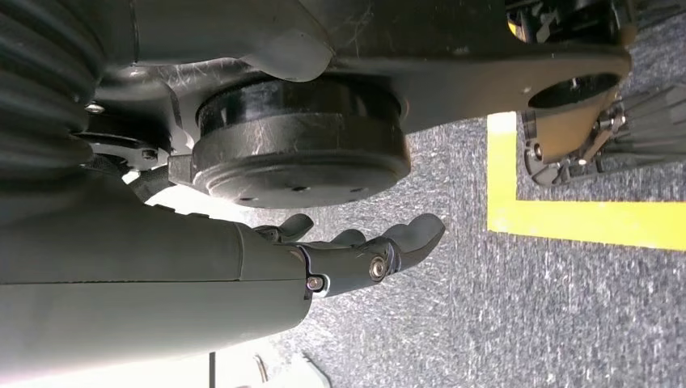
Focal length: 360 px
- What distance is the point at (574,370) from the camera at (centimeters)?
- 57.0 cm.
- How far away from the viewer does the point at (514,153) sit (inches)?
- 26.3 in.
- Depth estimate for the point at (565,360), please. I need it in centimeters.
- 58.2 cm.
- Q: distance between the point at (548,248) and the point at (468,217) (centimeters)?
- 16.3 cm.
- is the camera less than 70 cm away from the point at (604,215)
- Yes.
